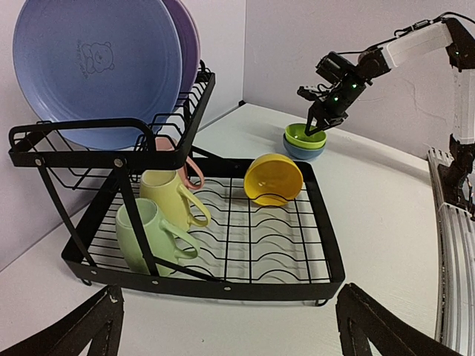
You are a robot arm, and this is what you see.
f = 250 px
1. Up or down in the image: which way must the green bowl @ [295, 136] move to reach the green mug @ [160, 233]?
down
2. In terms of distance from the camera, is the green mug closer or farther than the yellow bowl @ [272, 179]?
closer
3. Where the dish rack @ [268, 254] currently is, that's where the blue plate @ [93, 58] should go; what's the move in the camera's left/right, up/down and forward/back directions?
right: 20.5 centimetres, down: 25.1 centimetres, forward: 18.2 centimetres
4. Looking at the frame, which way is the green mug from the yellow bowl @ [272, 179], up or down?
down
5. In terms of the image's left and right, which way does the yellow bowl @ [272, 179] go to reach the green mug?
left
